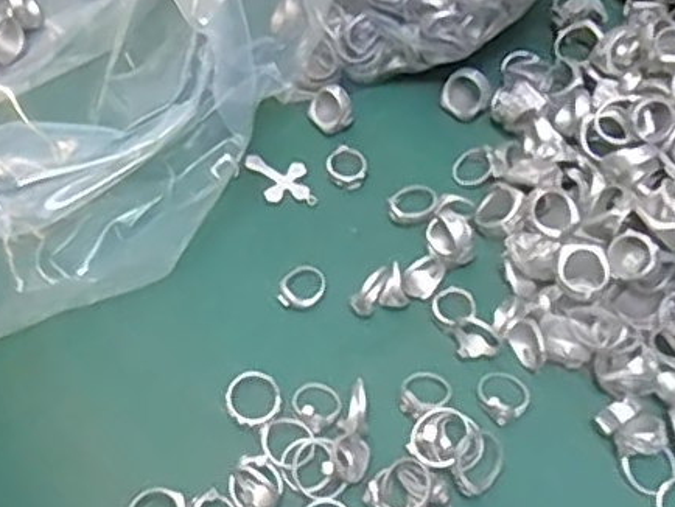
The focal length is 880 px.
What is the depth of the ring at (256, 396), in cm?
39.6
